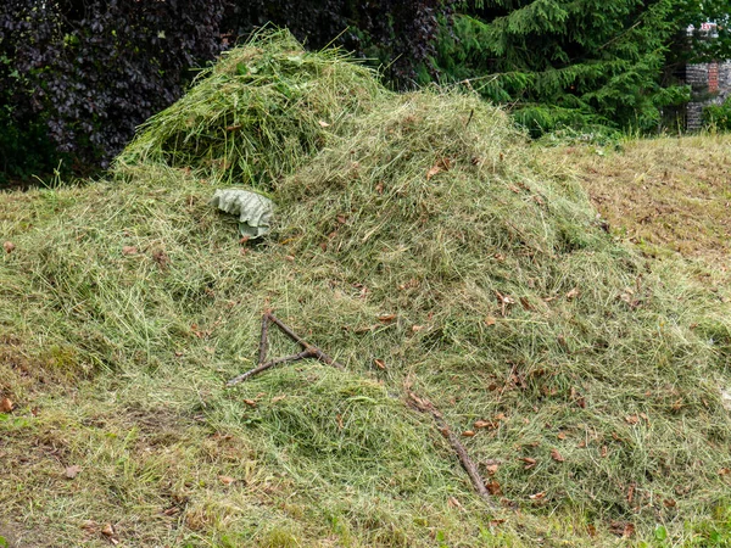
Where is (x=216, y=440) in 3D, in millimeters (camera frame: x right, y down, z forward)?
(-665, 741, 3998)

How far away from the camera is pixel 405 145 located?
5375mm

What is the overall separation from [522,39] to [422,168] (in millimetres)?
6859

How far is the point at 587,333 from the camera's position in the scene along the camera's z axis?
15.6ft

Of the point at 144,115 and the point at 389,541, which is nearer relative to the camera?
the point at 389,541

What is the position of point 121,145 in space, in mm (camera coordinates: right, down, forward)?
(-1912, -1006, 7023)

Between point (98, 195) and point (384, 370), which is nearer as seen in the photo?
point (384, 370)

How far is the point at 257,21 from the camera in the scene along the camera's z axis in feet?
26.0

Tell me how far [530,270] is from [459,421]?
110cm

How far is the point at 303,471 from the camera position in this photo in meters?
3.92

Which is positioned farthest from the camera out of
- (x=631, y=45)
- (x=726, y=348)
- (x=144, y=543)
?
(x=631, y=45)

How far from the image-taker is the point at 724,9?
14820 mm

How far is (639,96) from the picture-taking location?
12148 millimetres

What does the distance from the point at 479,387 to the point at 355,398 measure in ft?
2.25

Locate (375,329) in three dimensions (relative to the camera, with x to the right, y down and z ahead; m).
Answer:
(0.05, 0.29, 4.71)

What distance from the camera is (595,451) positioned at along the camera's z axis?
4250mm

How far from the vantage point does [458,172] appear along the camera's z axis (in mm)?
5293

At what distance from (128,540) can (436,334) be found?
76.1 inches

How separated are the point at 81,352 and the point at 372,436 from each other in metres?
1.60

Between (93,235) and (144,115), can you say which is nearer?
(93,235)

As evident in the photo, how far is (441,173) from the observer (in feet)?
17.3

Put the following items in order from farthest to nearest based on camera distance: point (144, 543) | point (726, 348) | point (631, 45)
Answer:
1. point (631, 45)
2. point (726, 348)
3. point (144, 543)

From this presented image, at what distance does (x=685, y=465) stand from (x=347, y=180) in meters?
2.45
